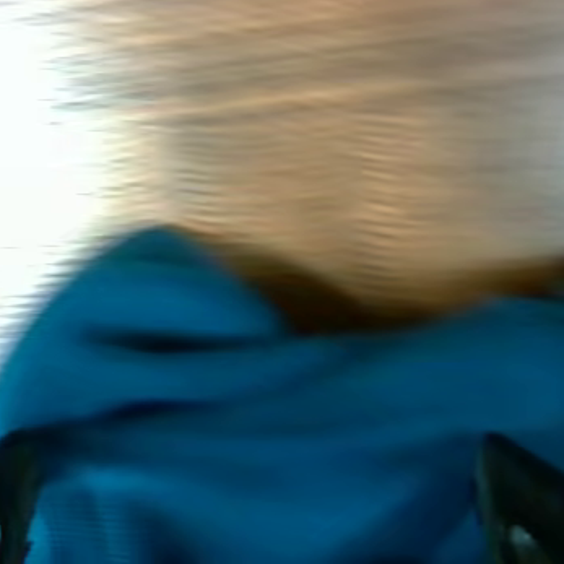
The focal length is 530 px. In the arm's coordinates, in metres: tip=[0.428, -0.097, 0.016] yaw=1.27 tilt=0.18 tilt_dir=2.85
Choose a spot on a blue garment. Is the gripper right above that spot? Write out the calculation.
Blue garment: at (264, 444)
Spot straight below the gripper: (256, 404)
Offset right in the picture: about 0.001 m
Offset up in the picture: about -0.010 m
Picture right, in the arm's axes = (cos(yaw), sin(yaw)) = (cos(1.27), sin(1.27)) = (0.296, 0.955)
Picture up, in the arm's axes = (-sin(yaw), cos(yaw)) = (-0.955, 0.296)
Move = offset right * picture right + offset up * picture up = 0.001 * (0.296, 0.955) + (-0.010) * (-0.955, 0.296) = (0.010, -0.002) m
Goal = tip + move = (0.428, -0.097) + (0.010, -0.002) = (0.438, -0.099) m
Distance to move = sqrt(0.010^2 + (-0.002)^2) = 0.010 m
Lined up (within 0.02 m)? 0.010 < 0.02, so yes
